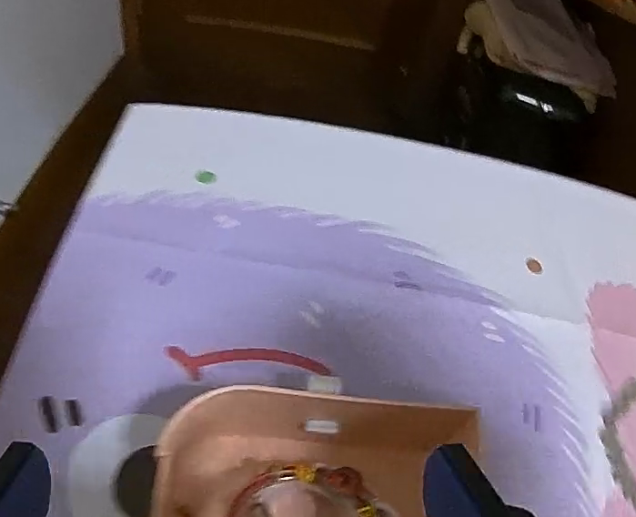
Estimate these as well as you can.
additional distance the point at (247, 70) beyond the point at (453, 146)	0.23 m.
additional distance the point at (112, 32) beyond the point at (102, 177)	1.06 m.
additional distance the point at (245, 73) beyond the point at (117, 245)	1.28 m.
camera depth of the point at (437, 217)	0.38 m.
